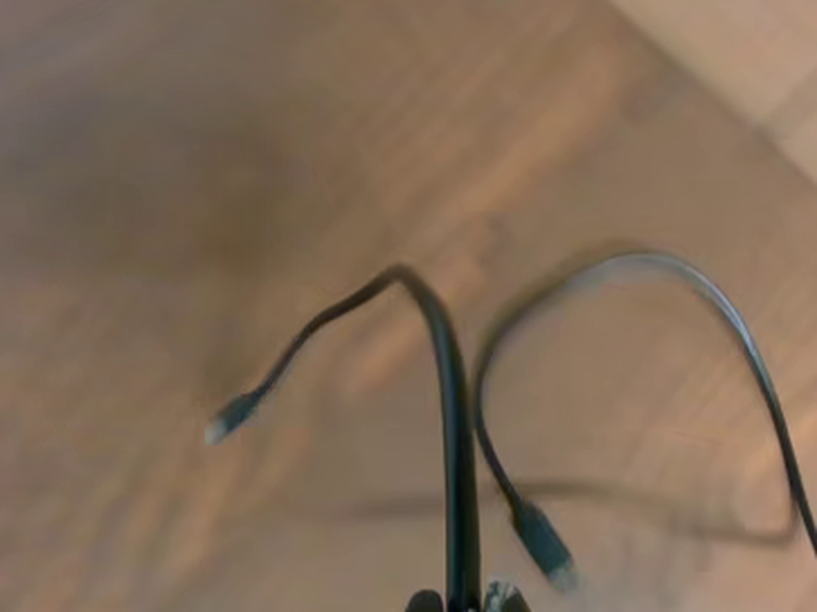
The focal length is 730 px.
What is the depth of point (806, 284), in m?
0.401
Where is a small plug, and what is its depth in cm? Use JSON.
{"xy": [539, 536], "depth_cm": 34.8}
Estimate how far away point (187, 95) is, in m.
0.375
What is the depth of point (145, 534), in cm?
32.4
